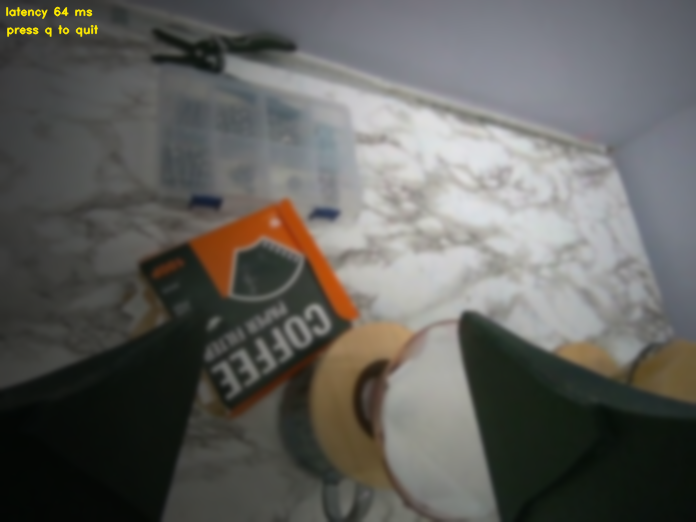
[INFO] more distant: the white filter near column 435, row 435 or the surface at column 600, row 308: the surface at column 600, row 308
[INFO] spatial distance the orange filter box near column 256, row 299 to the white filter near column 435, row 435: 18.1 cm
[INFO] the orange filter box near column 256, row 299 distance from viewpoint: 35.1 cm
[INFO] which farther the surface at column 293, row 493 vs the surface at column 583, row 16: the surface at column 583, row 16
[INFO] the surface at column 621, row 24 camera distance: 55.4 cm
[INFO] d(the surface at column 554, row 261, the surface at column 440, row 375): 47.3 cm
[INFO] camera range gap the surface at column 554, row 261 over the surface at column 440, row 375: 39.3 cm
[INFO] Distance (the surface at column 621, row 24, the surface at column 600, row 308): 39.8 cm
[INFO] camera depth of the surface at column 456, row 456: 24.6 cm
